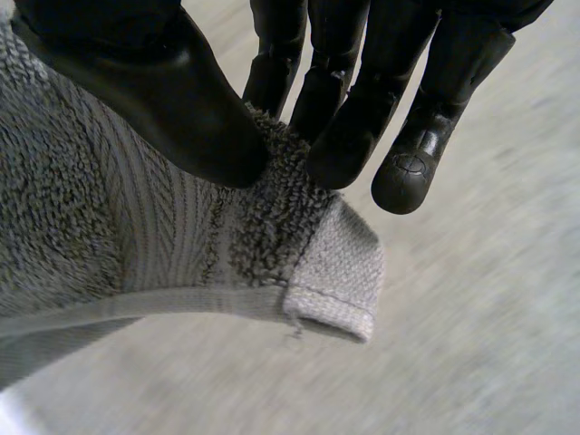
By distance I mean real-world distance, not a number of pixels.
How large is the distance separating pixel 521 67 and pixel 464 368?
0.531 meters

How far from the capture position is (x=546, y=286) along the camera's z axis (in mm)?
601

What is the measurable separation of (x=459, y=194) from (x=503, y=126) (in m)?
0.149

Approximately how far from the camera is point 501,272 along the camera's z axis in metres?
0.594

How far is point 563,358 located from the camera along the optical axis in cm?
59.5

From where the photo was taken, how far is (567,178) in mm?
621

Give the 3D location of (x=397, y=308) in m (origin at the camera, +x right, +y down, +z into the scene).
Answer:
(0.177, 0.151, 0.571)

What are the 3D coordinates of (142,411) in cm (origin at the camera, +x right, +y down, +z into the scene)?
(-21.2, 29.0, 51.9)

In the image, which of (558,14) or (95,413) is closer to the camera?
(95,413)

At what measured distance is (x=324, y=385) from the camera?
0.550 meters

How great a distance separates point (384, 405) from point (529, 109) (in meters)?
0.563

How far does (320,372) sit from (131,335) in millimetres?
290

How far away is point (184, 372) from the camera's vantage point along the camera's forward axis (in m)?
0.530

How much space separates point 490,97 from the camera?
61.8cm

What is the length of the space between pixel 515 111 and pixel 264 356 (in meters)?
0.594

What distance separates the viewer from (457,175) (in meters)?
0.600

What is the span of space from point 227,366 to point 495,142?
1.890 ft

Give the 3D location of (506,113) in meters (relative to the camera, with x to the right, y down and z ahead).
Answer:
(0.383, -0.176, 0.619)

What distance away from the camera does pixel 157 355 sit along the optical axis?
0.528m
